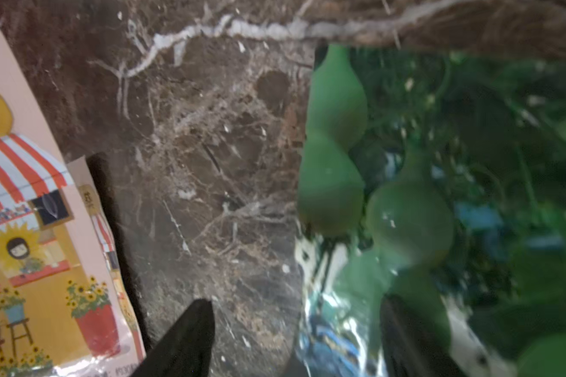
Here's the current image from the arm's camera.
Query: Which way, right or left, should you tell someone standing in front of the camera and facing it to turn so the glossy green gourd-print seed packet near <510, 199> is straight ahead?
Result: left
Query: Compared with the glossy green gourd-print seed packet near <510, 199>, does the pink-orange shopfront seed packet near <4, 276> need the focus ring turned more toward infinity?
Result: yes
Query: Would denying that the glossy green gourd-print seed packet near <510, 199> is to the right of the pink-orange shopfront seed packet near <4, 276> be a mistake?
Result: yes
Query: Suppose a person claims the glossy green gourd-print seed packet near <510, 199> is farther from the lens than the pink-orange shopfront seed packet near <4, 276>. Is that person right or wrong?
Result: wrong
